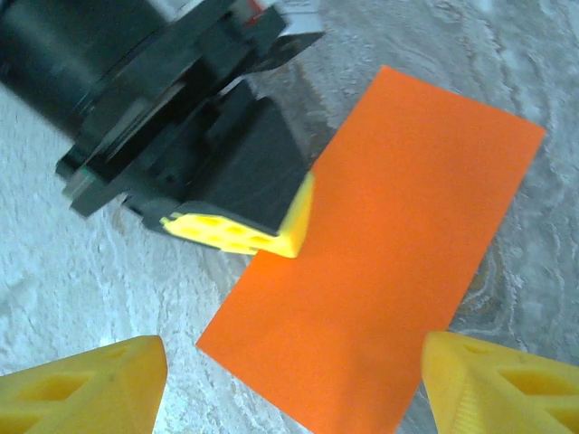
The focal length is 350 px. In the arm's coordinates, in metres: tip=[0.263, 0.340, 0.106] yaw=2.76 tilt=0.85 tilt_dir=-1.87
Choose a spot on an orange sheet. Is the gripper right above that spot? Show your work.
Orange sheet: at (322, 329)
Where the gripper would land: (309, 357)
Offset right in the picture ≈ 0.006 m
Offset up in the picture ≈ 0.012 m
Picture right, in the arm's axes = (cos(yaw), sin(yaw)) = (cos(2.76), sin(2.76)) = (-0.928, 0.372)
Picture up, in the arm's axes = (-sin(yaw), cos(yaw)) = (-0.372, -0.928)
Move = offset right × picture right + offset up × picture up = 0.006 × (-0.928, 0.372) + 0.012 × (-0.372, -0.928) = (-0.010, -0.009) m
Target = tip + move = (0.263, 0.340) + (-0.010, -0.009) = (0.253, 0.331) m
Length of the move = √((-0.010)² + (-0.009)²) = 0.013 m
Lined up (within 0.02 m)? 0.013 < 0.02, so yes
